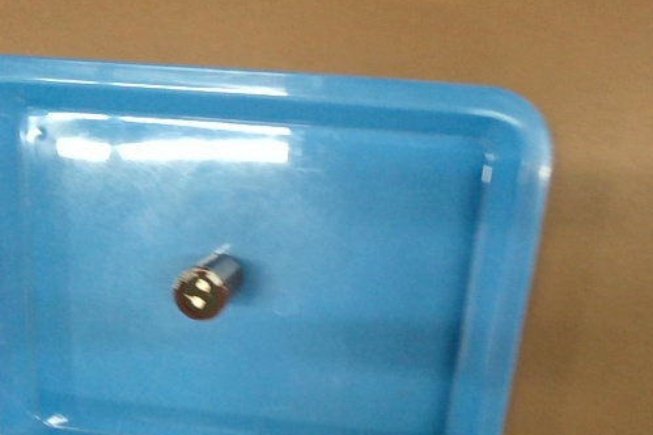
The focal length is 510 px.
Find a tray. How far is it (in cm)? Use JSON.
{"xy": [408, 366], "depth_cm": 32.8}
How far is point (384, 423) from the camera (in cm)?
33.8
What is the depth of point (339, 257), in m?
0.314
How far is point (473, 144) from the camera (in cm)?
29.0
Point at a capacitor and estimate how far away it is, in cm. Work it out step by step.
Location: (208, 284)
Edges: (190, 267), (227, 304)
Size in pixels = √((227 - 190)² + (304 - 267)²) = 52 px
True size ≈ 2.9 cm
Distance = focal length × true size / size in pixels = 510 × 2.9 / 52 = 28.4 cm
